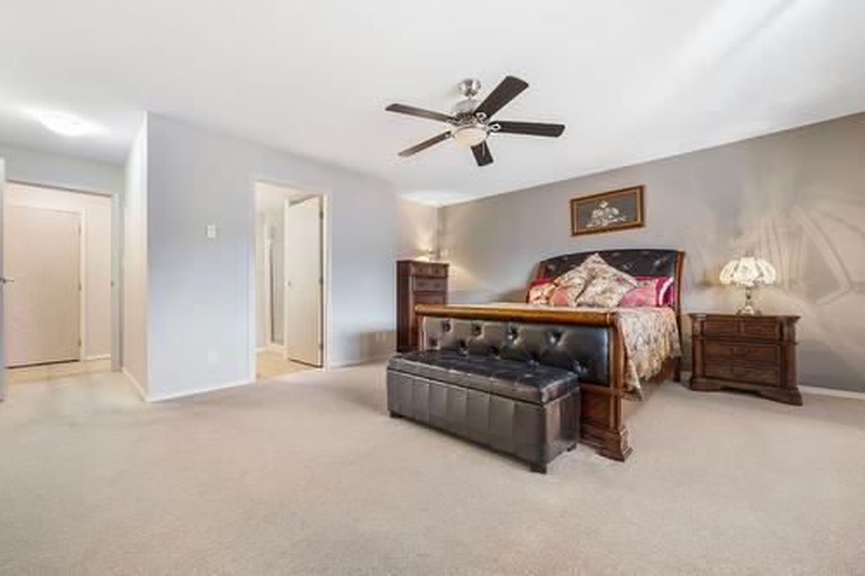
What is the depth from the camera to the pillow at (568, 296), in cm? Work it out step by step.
Edge pixels: (551, 304), (582, 289)
True size parallel to the image plane ≈ 40.1 cm
Size in pixels = √((582 - 551)² + (304 - 289)²) = 34 px
Focal length ≈ 360 px
Distance from the camera = focal length × true size / size in pixels = 360 × 40.1 / 34 = 424.6 cm
